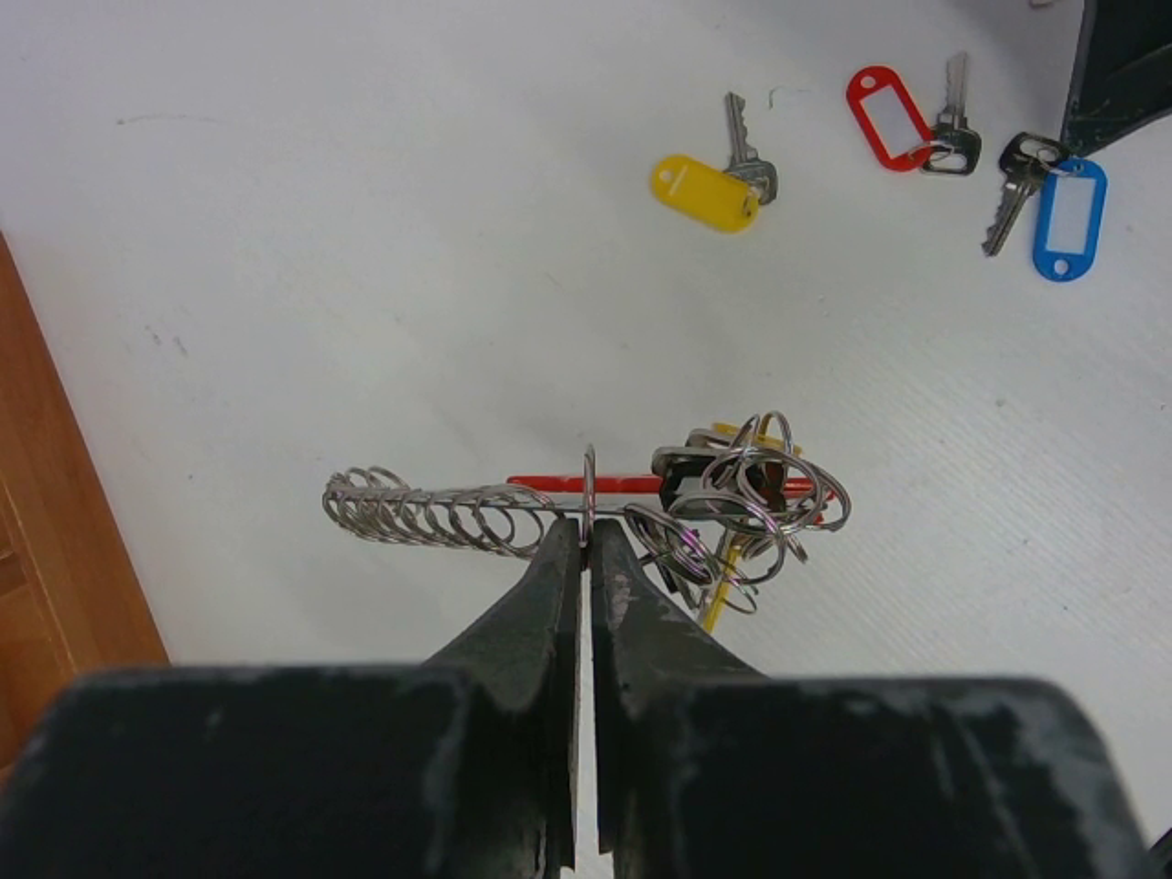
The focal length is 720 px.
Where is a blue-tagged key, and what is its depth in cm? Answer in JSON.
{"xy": [1064, 246], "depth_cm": 28.4}
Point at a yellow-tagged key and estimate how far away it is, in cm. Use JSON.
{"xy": [718, 200], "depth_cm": 30.3}
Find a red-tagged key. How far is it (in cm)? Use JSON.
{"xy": [889, 118], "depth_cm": 29.7}
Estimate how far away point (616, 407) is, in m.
0.31
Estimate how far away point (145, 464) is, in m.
0.34
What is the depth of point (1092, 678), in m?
0.27
